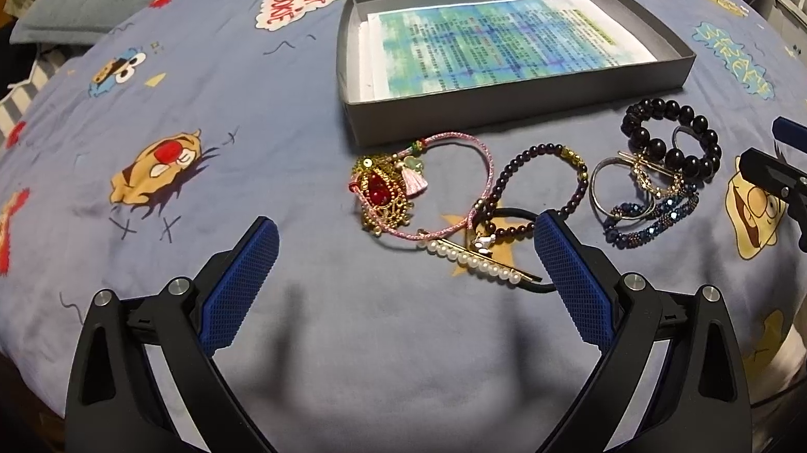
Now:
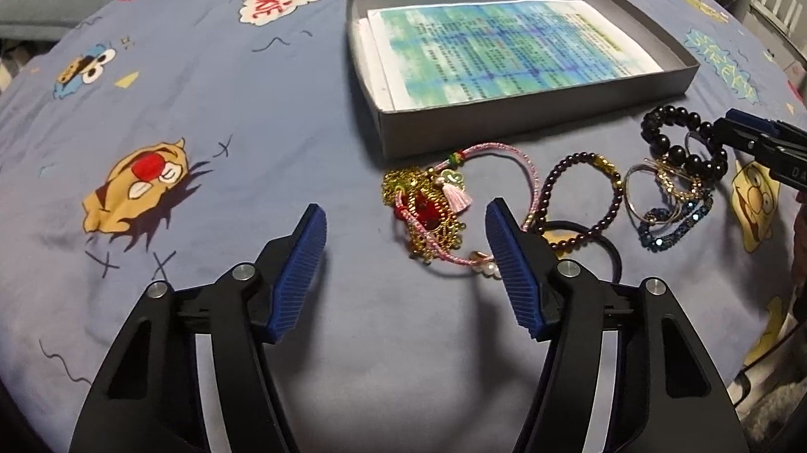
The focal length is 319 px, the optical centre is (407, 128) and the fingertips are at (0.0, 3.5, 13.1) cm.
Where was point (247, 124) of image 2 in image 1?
[252, 117]
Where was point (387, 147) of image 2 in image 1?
[358, 136]
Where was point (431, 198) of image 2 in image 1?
[384, 179]
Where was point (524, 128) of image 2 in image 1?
[493, 120]
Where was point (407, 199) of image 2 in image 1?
[361, 179]
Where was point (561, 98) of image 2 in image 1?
[533, 89]
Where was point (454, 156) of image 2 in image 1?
[416, 143]
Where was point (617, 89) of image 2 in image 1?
[598, 80]
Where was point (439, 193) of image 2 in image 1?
[397, 176]
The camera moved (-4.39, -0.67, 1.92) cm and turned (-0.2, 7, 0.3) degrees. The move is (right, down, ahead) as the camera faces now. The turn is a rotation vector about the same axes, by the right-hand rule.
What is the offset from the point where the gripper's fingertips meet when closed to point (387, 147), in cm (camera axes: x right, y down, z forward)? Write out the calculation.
In image 1: (358, 136)
Lens distortion: small
Corrected for the turn = (358, 136) rotated by (0.2, -7, -0.3) degrees = (317, 135)
Parallax in x = 317 - 387 = -70 px
Pixels from centre = 317 - 407 = -90 px
Depth = (focal length * move right - pixels from centre * move ahead) / parallax = (319 * (-4.39) - (-90) * 1.92) / (-70) = (-1400.41 - (-172.8)) / (-70) = -1227.61 / (-70) = 17.5 cm
Right of the camera = (x - centre x) * depth / focal length = (387 - 407) * 17.5 / 319 = -1.1 cm
Down from the camera = (y - centre y) * depth / focal length = (147 - 128) * 17.5 / 319 = 1.0 cm
From the fingertips = (right, down, depth) - fingertips = (-1.1, 1.0, 17.5) - (0.0, 3.5, 13.1) = (-1.1, -2.5, 4.4) cm
Between the fingers? no
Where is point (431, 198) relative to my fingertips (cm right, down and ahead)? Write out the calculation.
In image 1: (384, 179)
Lens distortion: small
Corrected for the turn = (384, 179) rotated by (0.2, -7, -0.3) degrees = (345, 179)
Parallax in x = 345 - 431 = -86 px
Pixels from centre = 345 - 407 = -62 px
Depth = (focal length * move right - pixels from centre * move ahead) / parallax = (319 * (-4.39) - (-62) * 1.92) / (-86) = (-1400.41 - (-119.04)) / (-86) = -1281.37 / (-86) = 14.9 cm
Right of the camera = (x - centre x) * depth / focal length = (431 - 407) * 14.9 / 319 = 1.1 cm
Down from the camera = (y - centre y) * depth / focal length = (198 - 128) * 14.9 / 319 = 3.3 cm
From the fingertips = (right, down, depth) - fingertips = (1.1, 3.3, 14.9) - (0.0, 3.5, 13.1) = (1.1, -0.2, 1.8) cm
Between the fingers? no
